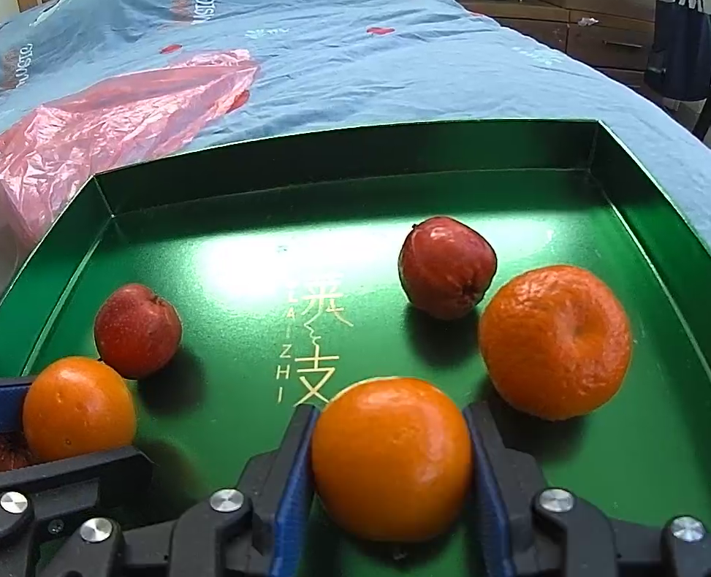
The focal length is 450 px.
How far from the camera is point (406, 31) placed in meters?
0.54

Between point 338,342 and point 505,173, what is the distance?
0.14m

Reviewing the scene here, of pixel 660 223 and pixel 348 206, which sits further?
pixel 348 206

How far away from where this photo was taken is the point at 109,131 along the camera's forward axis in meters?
0.35

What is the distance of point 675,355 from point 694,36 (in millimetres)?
1509

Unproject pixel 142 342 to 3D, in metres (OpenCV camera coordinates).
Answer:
(-0.075, 0.019, 0.144)

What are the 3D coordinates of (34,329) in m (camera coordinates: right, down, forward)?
(-0.158, 0.018, 0.178)

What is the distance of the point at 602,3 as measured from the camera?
1133 mm

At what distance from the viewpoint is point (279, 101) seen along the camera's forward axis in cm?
34.7

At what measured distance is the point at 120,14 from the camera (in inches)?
32.82

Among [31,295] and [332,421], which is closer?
[332,421]

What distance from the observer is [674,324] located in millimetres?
143

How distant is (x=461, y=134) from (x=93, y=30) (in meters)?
1.08

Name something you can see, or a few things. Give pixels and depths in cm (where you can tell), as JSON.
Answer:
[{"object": "blue bedsheet", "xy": [330, 50], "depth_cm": 47.4}, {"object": "red plastic bag", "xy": [111, 115]}]

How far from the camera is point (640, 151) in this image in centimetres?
23.3

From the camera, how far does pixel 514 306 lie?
0.12 metres

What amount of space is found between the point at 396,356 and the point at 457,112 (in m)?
0.21

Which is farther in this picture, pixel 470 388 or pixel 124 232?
pixel 124 232
